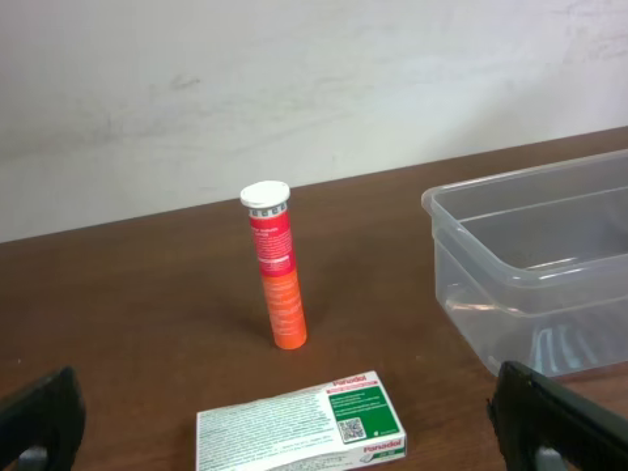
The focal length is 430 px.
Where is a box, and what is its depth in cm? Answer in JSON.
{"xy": [568, 298], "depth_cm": 24.3}
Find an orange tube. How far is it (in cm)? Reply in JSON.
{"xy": [266, 195], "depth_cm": 28.5}
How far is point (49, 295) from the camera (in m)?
0.477
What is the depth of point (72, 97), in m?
0.548
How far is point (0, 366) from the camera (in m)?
0.382
